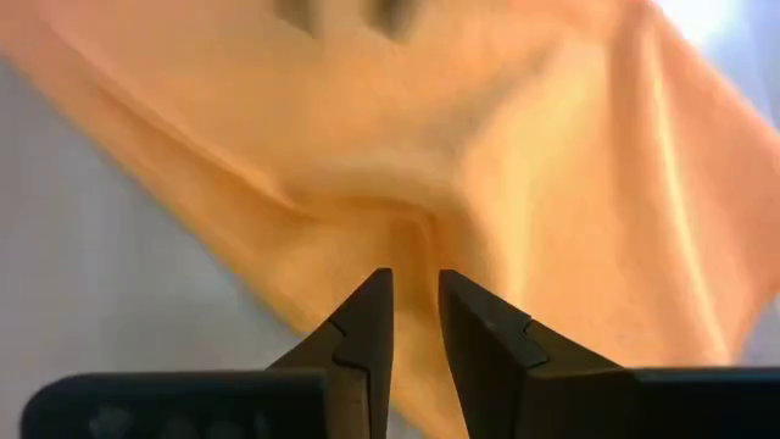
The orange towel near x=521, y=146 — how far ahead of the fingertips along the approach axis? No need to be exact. 0.06 m.
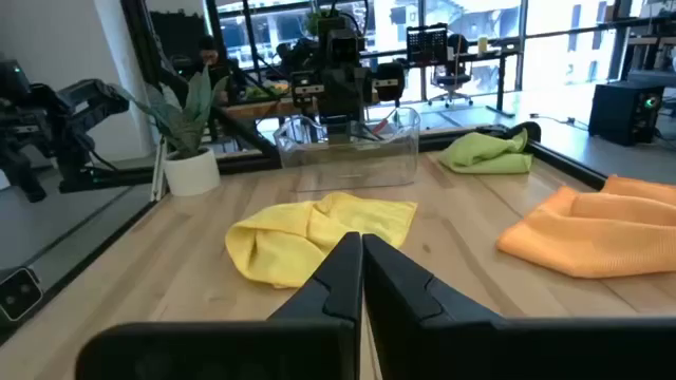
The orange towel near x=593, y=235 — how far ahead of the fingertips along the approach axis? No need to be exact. 0.23 m.
